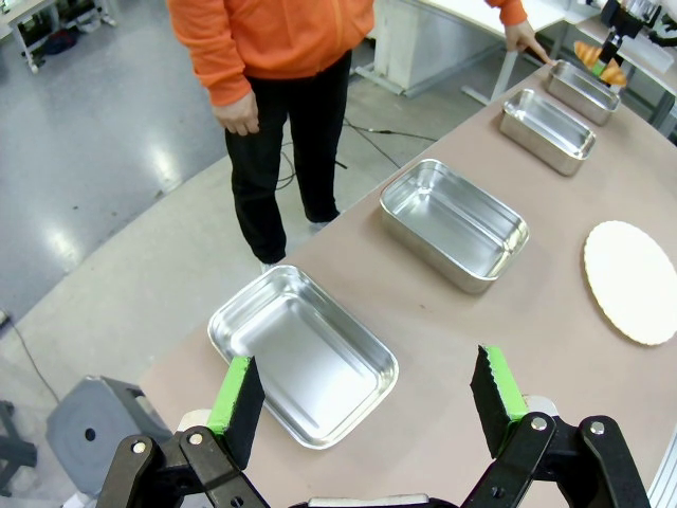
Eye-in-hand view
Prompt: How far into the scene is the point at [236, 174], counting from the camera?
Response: Around 104 cm

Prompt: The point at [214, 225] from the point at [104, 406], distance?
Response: Around 99 cm

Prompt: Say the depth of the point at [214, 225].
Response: Around 161 cm

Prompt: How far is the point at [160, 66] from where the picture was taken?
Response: Around 237 cm

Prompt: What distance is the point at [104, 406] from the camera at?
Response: Around 75 cm

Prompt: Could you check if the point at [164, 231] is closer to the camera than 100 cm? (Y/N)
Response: N

